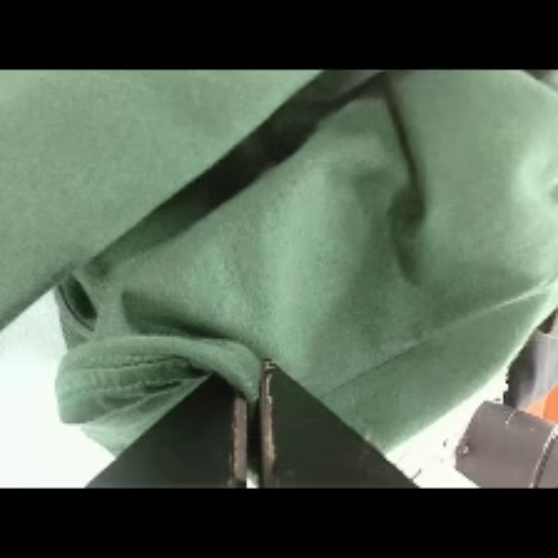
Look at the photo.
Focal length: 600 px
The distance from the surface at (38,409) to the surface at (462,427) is 47.5 cm.
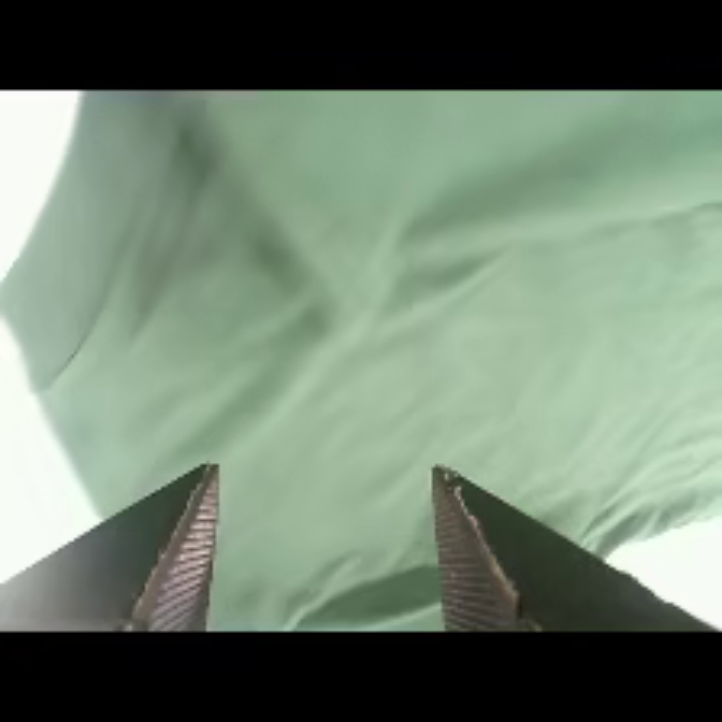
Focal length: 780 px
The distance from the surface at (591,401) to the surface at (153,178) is 23.1 cm.
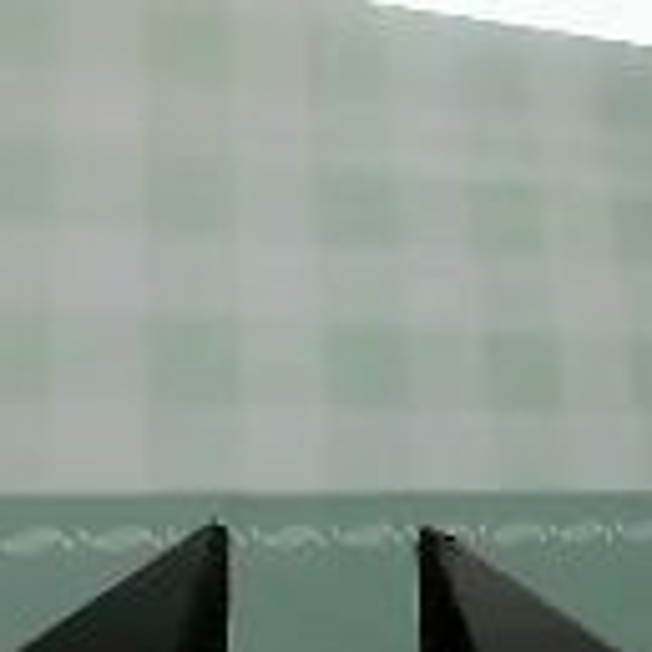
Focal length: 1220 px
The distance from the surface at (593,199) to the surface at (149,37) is 22.6 cm.
